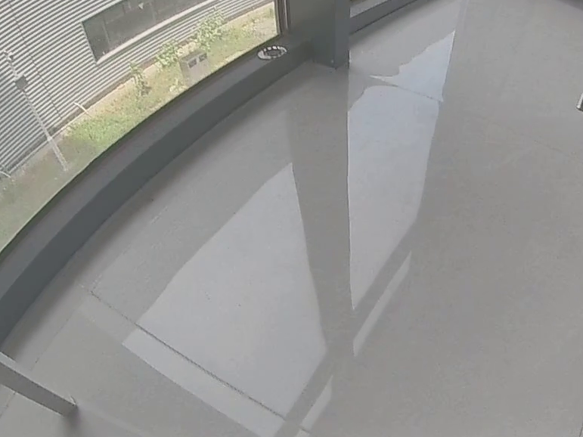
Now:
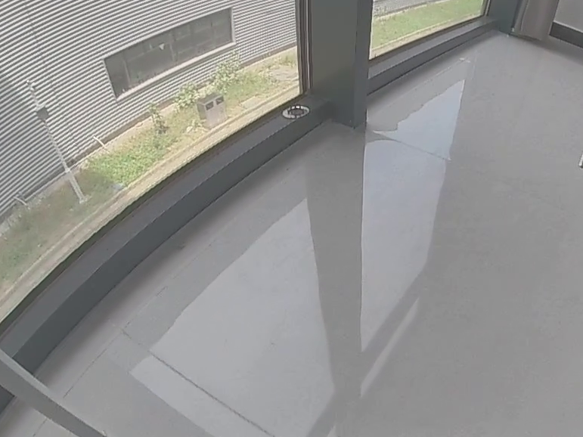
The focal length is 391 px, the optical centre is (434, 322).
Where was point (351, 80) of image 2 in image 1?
[331, 20]
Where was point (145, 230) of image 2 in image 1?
[111, 185]
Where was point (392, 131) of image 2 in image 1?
[380, 75]
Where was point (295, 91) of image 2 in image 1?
[272, 33]
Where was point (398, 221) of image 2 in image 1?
[383, 164]
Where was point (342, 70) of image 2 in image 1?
[321, 10]
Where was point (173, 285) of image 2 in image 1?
[142, 241]
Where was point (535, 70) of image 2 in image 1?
[531, 13]
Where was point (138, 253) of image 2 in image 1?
[105, 209]
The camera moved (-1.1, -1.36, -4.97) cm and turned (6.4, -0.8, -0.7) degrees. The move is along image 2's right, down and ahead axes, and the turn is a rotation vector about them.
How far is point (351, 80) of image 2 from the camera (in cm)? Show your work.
In image 1: (331, 20)
Lens distortion: too large to triangulate
Estimated depth ≈ 89.8 cm
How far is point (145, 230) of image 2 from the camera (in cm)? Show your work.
In image 1: (111, 185)
Lens distortion: too large to triangulate
Estimated depth ≈ 62.2 cm
